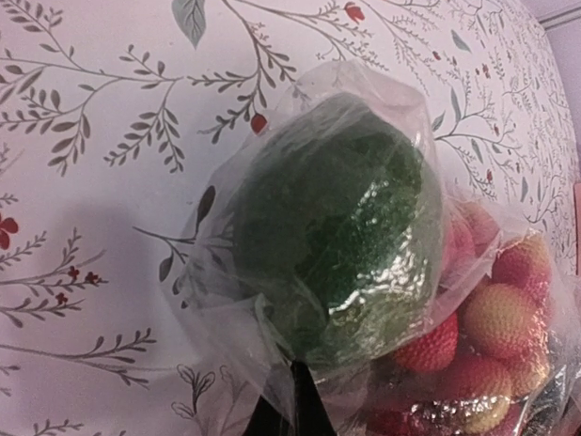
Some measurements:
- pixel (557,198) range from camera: 0.348 m
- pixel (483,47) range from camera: 0.250 m
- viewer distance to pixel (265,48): 0.129 m
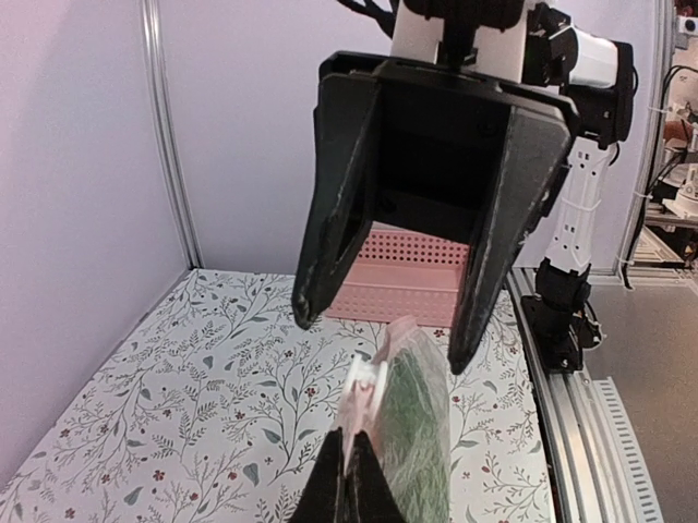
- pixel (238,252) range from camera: 0.863 m
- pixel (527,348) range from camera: 0.552 m
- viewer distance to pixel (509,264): 0.088 m
